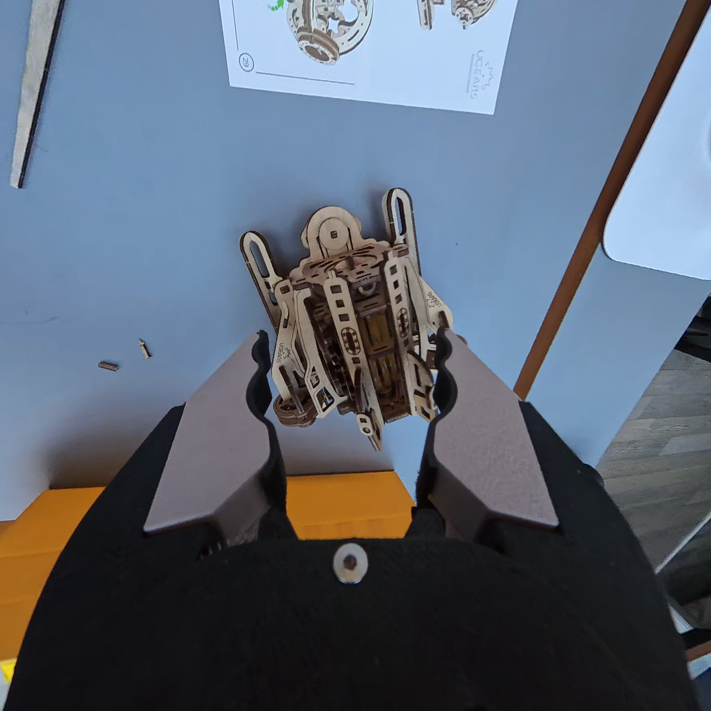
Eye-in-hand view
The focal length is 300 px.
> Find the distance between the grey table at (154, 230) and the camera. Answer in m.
About 0.156 meters from the camera.
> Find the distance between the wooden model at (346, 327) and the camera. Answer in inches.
Roughly 4.7 inches.
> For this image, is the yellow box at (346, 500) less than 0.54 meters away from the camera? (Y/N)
Y
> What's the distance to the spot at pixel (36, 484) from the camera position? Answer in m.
Roughly 0.202 meters.
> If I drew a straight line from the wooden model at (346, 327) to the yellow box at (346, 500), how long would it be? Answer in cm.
It's about 17.3 centimeters.
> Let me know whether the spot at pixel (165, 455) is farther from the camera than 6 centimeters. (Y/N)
Y
